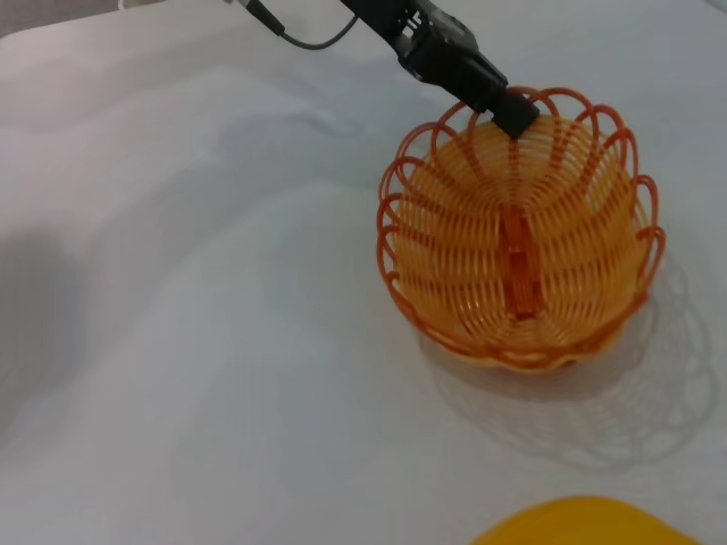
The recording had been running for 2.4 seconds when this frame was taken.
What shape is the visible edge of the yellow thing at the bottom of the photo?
Curved, like an arc
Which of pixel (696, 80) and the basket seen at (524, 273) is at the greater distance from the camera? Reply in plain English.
Pixel (696, 80) is deeper.
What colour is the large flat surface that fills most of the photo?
White or light grey
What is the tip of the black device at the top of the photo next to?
The rim of the woven basket
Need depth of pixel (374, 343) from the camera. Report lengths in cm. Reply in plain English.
Estimated at 32.9 cm.
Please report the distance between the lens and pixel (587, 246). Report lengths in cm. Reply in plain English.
Somewhere near 33.9 cm.
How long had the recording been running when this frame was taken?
2.4 seconds
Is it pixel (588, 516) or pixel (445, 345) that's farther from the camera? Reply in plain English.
Pixel (445, 345).
